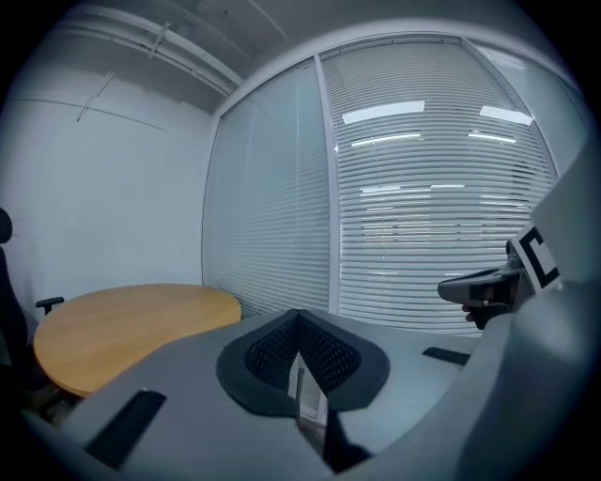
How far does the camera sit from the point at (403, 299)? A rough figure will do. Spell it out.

Three hundred forty-nine millimetres

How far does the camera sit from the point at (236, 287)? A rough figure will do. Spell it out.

Seven hundred nine millimetres

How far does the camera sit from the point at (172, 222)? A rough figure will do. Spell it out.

Seven hundred forty-seven millimetres

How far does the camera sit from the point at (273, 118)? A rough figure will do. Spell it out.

Six hundred twenty-one millimetres

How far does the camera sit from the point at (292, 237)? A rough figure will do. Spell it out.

Five hundred forty-eight millimetres

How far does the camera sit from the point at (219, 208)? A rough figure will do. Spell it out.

Eight hundred seven millimetres

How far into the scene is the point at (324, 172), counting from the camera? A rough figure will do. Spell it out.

Four hundred eighty-four millimetres

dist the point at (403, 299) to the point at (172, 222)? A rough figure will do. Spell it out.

One thousand two hundred fifty-eight millimetres

